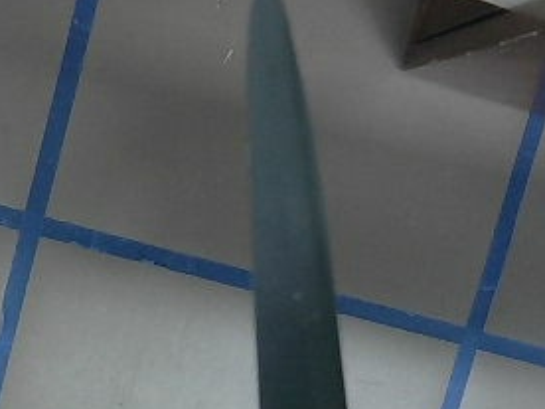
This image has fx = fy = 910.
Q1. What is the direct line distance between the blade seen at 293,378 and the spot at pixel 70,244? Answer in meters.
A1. around 0.305 m

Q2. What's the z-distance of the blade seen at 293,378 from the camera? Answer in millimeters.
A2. around 167 mm

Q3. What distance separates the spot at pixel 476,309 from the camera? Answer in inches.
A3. around 19.4 in

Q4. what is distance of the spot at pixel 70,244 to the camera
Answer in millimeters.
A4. around 453 mm

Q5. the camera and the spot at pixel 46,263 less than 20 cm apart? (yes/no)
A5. no

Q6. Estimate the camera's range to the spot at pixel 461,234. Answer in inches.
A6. around 19.3 in

